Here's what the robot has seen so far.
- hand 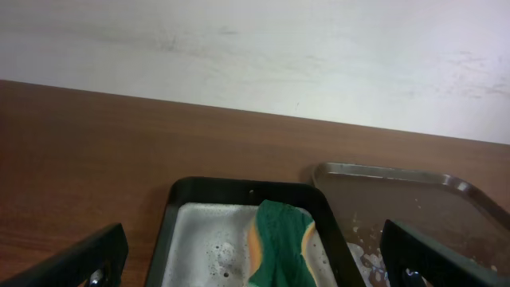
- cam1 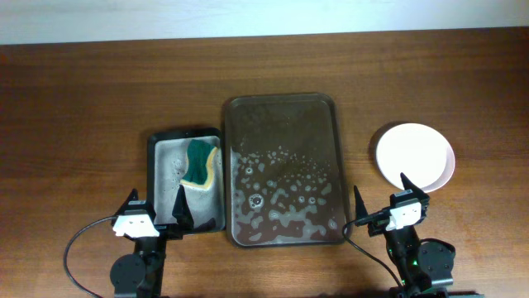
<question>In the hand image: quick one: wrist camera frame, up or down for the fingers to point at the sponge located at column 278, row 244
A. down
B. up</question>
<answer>A</answer>
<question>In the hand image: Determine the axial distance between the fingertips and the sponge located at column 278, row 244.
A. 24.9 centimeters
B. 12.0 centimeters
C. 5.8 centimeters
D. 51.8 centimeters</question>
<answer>B</answer>
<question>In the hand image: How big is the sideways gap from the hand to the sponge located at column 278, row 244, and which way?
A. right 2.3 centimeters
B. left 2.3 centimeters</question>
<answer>A</answer>
